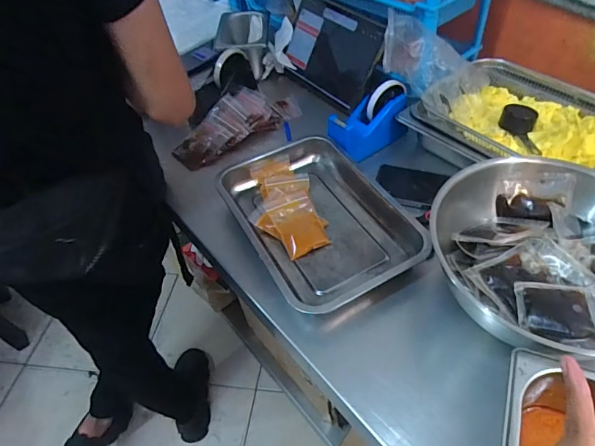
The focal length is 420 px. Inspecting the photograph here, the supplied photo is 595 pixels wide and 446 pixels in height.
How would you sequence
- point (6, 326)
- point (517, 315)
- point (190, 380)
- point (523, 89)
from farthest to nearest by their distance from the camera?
1. point (6, 326)
2. point (190, 380)
3. point (523, 89)
4. point (517, 315)

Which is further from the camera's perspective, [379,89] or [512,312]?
[379,89]

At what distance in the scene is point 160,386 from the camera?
1.150 metres

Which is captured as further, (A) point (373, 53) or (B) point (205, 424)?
(B) point (205, 424)

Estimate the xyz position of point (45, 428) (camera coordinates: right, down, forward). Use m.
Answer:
(-0.738, 0.603, 1.262)

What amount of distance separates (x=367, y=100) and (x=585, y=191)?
0.361 metres

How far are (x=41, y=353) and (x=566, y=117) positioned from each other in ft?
5.367

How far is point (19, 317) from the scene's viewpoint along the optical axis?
1.477m

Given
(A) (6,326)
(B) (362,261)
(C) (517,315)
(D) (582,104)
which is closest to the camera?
(C) (517,315)

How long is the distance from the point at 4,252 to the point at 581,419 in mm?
581

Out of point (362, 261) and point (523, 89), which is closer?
point (362, 261)

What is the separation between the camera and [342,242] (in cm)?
61.3

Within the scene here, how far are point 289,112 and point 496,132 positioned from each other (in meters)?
0.390

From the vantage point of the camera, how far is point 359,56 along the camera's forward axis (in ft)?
2.642

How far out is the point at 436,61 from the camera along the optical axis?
650mm

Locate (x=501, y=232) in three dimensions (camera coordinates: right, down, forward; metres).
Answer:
(0.253, 0.011, 0.503)

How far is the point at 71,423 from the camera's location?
1275mm

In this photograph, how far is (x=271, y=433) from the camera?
120.1 centimetres

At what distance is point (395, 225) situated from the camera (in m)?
0.614

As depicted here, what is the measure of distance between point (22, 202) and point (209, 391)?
0.984 meters

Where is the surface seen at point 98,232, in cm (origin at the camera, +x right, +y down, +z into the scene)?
(-27.7, 1.4, 59.8)

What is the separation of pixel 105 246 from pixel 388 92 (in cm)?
51.0

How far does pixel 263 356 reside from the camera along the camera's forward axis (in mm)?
1203
